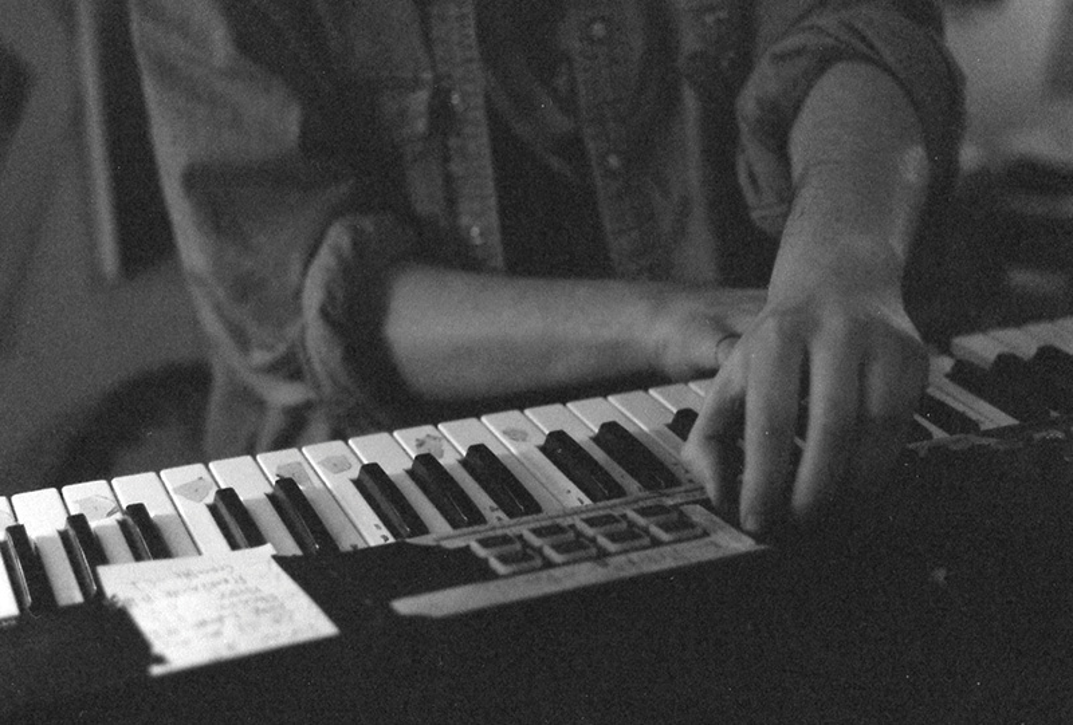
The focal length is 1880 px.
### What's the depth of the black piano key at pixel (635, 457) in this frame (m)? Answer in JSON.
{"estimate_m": 0.851}

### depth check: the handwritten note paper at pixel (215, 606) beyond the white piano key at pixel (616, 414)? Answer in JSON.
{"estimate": false}

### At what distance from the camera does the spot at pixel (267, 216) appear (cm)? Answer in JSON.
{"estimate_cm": 106.0}

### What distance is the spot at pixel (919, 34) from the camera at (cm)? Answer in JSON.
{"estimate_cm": 104.6}

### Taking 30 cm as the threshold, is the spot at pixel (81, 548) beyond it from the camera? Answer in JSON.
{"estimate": true}

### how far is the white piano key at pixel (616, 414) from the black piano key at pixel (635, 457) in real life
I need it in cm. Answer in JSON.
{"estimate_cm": 6.4}

